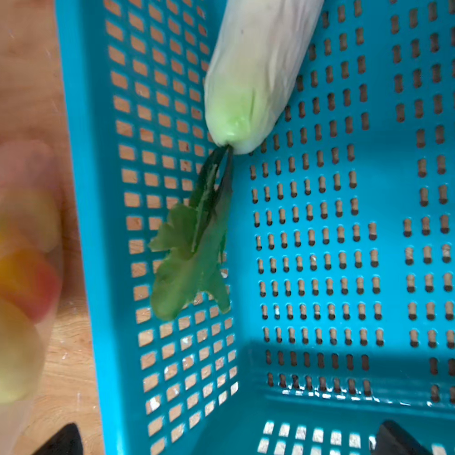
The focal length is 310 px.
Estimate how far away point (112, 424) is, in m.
0.141
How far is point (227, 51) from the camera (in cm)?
16.0
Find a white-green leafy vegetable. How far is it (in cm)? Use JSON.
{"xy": [266, 31], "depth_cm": 15.4}
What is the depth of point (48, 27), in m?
0.277
